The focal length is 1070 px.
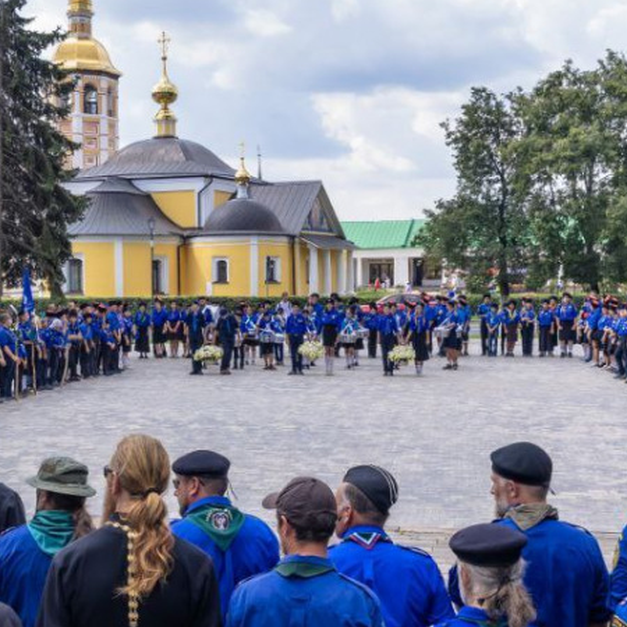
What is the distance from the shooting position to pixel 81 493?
13.9 feet

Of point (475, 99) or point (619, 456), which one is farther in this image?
point (475, 99)

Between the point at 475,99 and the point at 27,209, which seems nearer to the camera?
the point at 27,209

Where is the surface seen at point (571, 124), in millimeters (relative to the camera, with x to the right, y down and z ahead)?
(10951, -7986, 46642)

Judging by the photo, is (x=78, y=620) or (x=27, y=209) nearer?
(x=78, y=620)

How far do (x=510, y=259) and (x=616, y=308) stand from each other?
77.3 feet

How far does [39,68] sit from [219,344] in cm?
1268

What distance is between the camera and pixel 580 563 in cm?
427

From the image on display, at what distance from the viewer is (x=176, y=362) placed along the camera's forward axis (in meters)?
32.2

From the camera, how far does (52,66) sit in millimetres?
35755

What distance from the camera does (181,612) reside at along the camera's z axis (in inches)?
135

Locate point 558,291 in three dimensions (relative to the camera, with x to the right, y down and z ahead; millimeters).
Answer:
(10634, -910, 47367)

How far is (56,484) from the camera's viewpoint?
13.9 feet

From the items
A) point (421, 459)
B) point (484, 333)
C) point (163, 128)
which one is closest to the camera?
point (421, 459)

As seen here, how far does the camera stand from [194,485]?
4375 millimetres

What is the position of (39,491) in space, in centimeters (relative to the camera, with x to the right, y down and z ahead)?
(-115, 74, 439)

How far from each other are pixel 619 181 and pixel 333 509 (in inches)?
1781

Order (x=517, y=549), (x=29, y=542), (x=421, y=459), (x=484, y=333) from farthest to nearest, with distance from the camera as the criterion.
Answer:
(x=484, y=333), (x=421, y=459), (x=29, y=542), (x=517, y=549)

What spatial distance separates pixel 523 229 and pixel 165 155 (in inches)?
1019

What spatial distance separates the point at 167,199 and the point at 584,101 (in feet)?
90.1

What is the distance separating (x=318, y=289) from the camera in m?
66.6

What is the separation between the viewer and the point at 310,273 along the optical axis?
64.4 meters

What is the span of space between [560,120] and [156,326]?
890 inches
